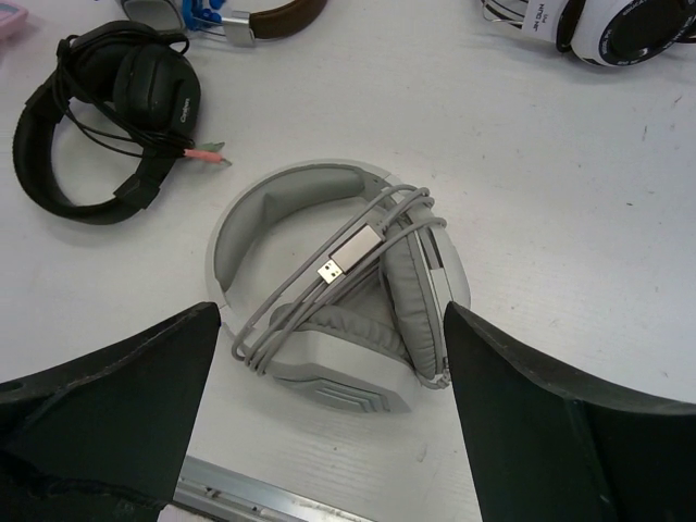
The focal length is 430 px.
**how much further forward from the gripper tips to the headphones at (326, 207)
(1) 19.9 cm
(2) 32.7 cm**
(1)

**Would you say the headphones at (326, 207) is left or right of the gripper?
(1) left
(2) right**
(1)

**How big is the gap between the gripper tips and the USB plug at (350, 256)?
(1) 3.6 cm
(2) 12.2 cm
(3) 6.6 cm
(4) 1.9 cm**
(2)

